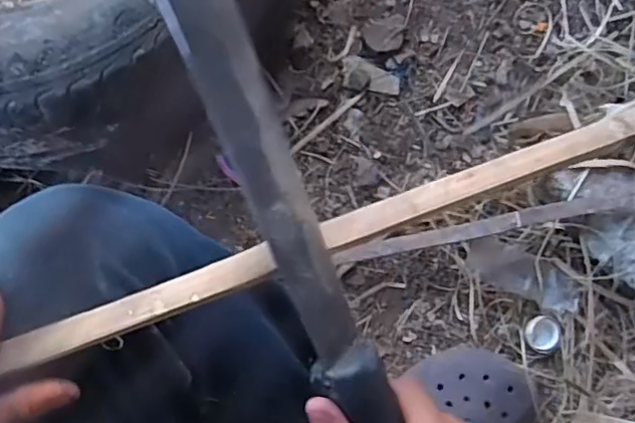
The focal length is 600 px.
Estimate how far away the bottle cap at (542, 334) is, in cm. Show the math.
Edge pixels: (542, 314), (542, 354)
Actual span ~ 4.4 cm
Span in pixels = 354 - 314 = 40 px
Distance from the camera = focal length * actual span / span in pixels = 600 * 4.4 / 40 = 66.0 cm
